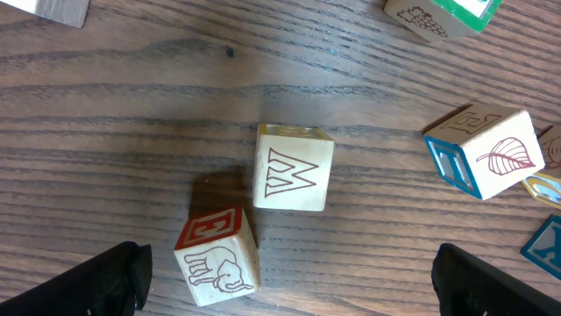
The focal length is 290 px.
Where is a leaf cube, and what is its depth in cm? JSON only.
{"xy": [482, 151], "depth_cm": 11.8}
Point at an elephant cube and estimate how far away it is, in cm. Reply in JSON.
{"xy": [217, 256], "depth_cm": 12.0}
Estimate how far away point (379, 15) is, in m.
0.130
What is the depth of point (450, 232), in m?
0.164
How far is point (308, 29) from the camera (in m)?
0.129
